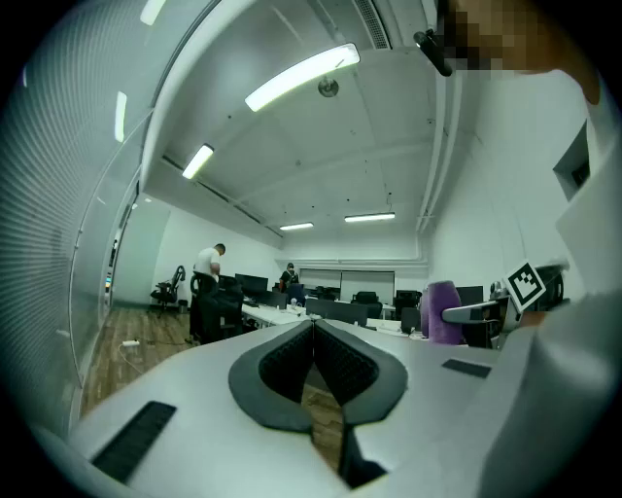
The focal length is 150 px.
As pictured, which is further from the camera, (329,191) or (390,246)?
(390,246)

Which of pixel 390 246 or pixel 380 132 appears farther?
pixel 390 246

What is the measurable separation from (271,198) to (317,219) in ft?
5.164

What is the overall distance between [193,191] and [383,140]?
4.502 metres

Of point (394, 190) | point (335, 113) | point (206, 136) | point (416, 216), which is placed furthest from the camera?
point (416, 216)

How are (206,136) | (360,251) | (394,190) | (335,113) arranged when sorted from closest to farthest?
(335,113)
(206,136)
(394,190)
(360,251)

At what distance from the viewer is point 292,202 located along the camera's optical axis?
4152 millimetres

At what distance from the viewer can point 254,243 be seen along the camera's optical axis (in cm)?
495.7

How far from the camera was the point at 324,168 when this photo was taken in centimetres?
266.0

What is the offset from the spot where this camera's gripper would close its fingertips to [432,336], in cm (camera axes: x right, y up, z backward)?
(22.1, -11.3, -9.8)

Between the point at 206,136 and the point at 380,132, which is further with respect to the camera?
the point at 206,136

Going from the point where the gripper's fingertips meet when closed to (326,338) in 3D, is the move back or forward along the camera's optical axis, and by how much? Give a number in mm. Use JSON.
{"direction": "back", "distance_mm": 20}

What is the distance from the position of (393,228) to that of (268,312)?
13.326ft

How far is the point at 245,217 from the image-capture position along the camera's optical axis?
4.734m

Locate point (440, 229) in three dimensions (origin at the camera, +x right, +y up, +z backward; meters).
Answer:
(2.858, 0.432, -2.652)

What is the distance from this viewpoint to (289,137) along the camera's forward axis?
7.388ft

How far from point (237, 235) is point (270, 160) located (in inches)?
103.29

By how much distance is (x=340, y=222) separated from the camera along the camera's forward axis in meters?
4.672

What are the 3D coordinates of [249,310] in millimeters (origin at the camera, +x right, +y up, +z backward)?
(-803, -798, -1718)

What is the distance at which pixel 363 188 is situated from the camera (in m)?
3.187

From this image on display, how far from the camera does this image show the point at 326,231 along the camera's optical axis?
5276 mm

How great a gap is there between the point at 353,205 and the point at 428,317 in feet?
13.070

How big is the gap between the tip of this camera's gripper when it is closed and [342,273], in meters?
5.101

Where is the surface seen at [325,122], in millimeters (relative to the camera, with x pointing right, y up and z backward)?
(205, 2013, -1915)

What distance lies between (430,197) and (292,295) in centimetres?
346.7

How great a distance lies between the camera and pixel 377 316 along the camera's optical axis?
200.8cm

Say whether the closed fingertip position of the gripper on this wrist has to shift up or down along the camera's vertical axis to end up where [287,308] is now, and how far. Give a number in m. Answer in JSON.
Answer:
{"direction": "down", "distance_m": 0.879}
